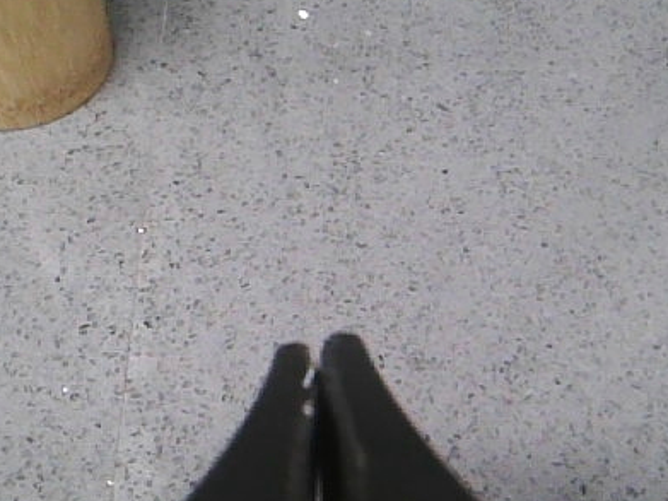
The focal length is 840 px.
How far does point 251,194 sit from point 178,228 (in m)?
0.032

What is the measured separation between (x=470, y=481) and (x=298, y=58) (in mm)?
188

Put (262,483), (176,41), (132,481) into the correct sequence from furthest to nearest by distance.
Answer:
(176,41), (132,481), (262,483)

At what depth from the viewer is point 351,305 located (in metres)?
0.308

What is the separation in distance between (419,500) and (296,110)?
0.286 metres

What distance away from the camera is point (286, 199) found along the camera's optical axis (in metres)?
0.328

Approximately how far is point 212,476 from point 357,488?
0.045 feet

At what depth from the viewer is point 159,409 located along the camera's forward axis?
28.5 cm

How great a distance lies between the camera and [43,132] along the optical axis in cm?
33.5

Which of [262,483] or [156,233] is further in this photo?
[156,233]

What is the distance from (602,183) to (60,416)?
0.727ft

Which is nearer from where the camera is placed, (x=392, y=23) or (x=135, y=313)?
(x=135, y=313)

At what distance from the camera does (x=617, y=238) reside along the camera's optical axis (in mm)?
328

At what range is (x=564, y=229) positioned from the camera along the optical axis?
32.9 cm

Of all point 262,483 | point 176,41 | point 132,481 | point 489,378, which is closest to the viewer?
point 262,483

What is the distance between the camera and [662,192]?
34.0cm

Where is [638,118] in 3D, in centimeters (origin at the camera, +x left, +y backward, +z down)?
(-12.9, -35.8, -5.6)

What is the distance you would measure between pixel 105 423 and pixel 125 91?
14.1cm

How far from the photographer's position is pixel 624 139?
0.353 meters

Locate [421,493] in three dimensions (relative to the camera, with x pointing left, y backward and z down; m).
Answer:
(-0.008, -0.079, 0.022)

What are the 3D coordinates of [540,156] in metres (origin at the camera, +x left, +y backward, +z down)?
(-0.085, -0.346, -0.039)

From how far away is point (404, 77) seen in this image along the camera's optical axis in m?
0.363

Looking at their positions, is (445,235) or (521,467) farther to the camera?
(445,235)
